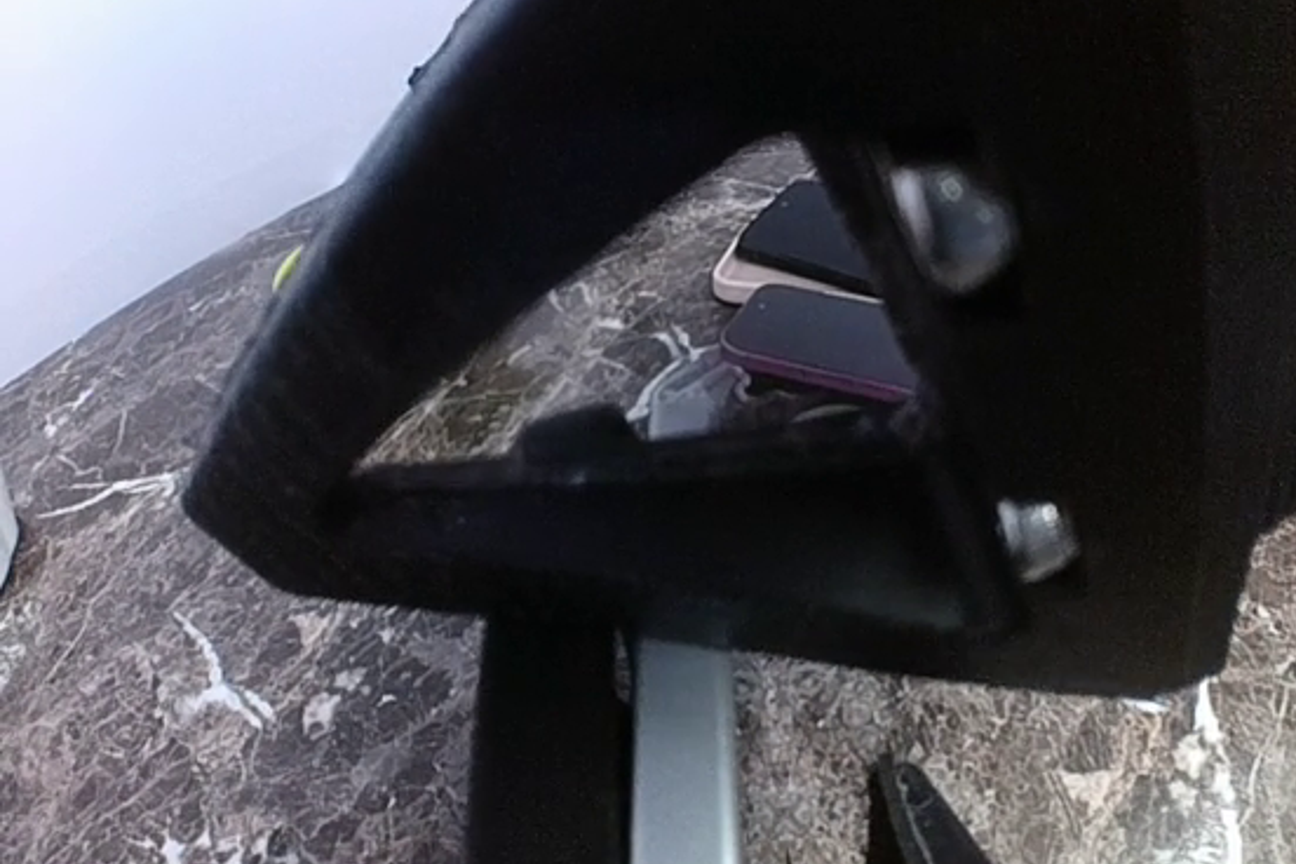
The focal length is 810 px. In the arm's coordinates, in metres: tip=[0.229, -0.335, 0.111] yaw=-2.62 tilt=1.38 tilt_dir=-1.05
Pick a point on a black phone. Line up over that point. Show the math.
Black phone: at (801, 238)
Spot straight below the gripper: (751, 804)
Error right in the image: about 0.030 m
Error up in the image: about 0.332 m
Image right, in the arm's axes = (cos(yaw), sin(yaw)) = (cos(-2.62), sin(-2.62)) = (-0.867, -0.498)
Image up, in the arm's axes = (-sin(yaw), cos(yaw)) = (0.498, -0.867)
Move = error right * image right + error up * image up = 0.030 * (-0.867, -0.498) + 0.332 * (0.498, -0.867) = (0.139, -0.303) m
Target = tip + move = (0.229, -0.335) + (0.139, -0.303) = (0.368, -0.638) m
Length of the move = sqrt(0.139^2 + (-0.303)^2) = 0.333 m
Lined up to begin with (within 0.02 m)? 0.333 >= 0.02, so no
